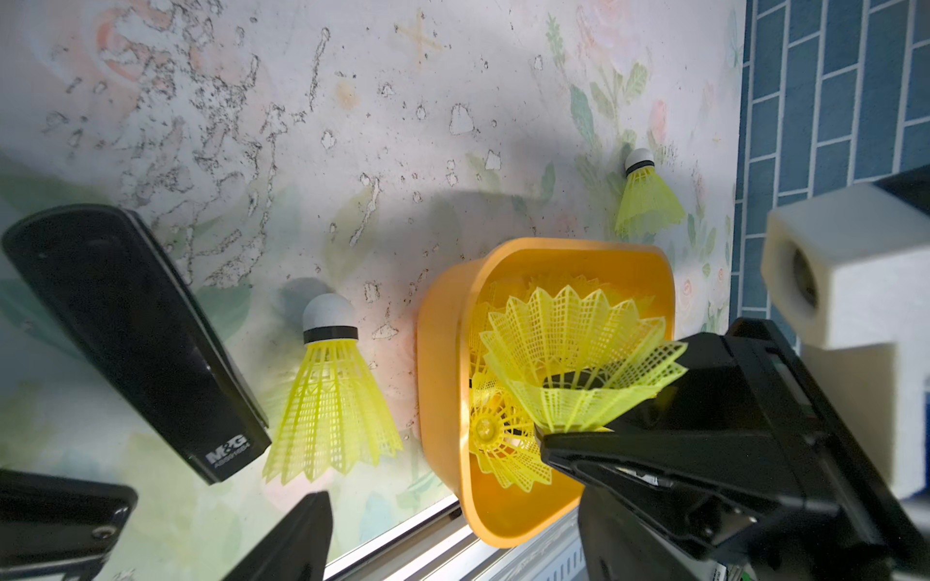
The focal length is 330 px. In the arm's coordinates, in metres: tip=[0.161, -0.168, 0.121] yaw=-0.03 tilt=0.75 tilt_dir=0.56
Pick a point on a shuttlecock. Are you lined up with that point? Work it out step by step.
Shuttlecock: at (332, 398)
Going straight down, the gripper lands at: (355, 411)
Offset right in the picture ~ -0.009 m
Offset up in the picture ~ 0.007 m
Picture right, in the arm's axes = (cos(yaw), sin(yaw)) = (cos(-0.03), sin(-0.03)) = (1.000, -0.030)
Picture up, in the arm's axes = (-sin(yaw), cos(yaw)) = (0.030, 1.000)
Move = offset right * picture right + offset up * picture up = -0.009 * (1.000, -0.030) + 0.007 * (0.030, 1.000) = (-0.009, 0.007) m
Goal = tip + move = (0.161, -0.168) + (-0.009, 0.007) = (0.152, -0.161) m
Length of the move = sqrt((-0.009)**2 + 0.007**2) = 0.011 m
Lined up (within 0.02 m)? 0.011 < 0.02, so yes
